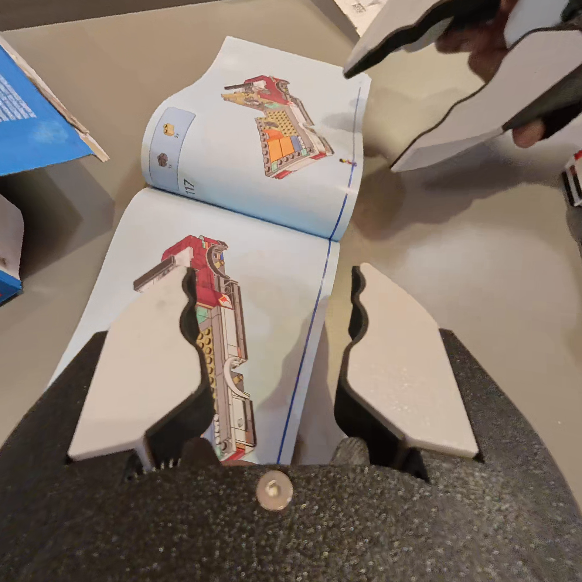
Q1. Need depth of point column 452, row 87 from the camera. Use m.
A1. 0.273 meters from the camera.

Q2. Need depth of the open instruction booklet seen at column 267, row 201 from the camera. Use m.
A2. 0.177 meters from the camera.

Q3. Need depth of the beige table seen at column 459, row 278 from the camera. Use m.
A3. 0.206 meters from the camera.

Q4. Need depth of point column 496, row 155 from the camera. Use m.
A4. 0.251 meters from the camera.

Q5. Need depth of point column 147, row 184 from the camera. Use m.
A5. 0.192 meters from the camera.

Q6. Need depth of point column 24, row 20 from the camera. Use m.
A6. 0.224 meters from the camera.

